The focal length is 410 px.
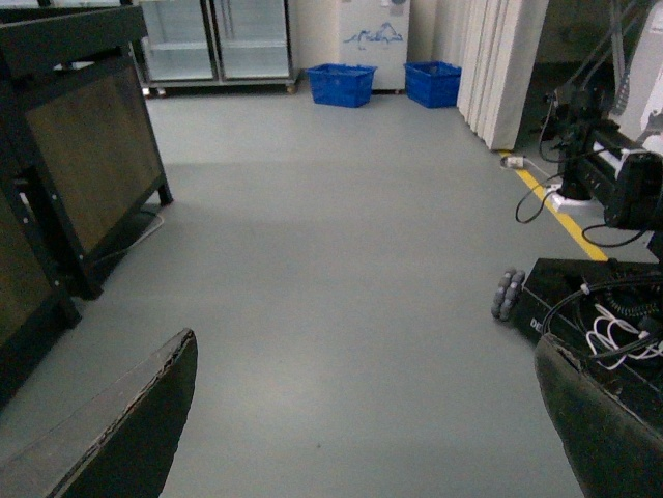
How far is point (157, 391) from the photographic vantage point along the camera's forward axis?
0.079 meters

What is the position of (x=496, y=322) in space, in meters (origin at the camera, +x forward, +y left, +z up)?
(1.185, -0.475, -0.196)

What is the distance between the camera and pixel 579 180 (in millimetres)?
907

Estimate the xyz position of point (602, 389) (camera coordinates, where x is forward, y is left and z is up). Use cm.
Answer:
(7.7, -5.1, -2.6)

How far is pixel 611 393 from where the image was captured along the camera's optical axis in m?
0.075

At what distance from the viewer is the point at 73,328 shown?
3.749ft

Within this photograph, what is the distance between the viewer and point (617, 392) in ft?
0.249

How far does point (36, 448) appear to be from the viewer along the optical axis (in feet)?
0.205

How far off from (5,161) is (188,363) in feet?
3.600

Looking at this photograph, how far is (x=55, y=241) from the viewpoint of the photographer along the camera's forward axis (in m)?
1.093

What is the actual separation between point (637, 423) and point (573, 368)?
1.6cm

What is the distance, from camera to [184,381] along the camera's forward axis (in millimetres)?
91

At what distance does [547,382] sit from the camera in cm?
9.4

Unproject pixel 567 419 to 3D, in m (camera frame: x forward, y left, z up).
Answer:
(0.086, -0.050, -0.035)
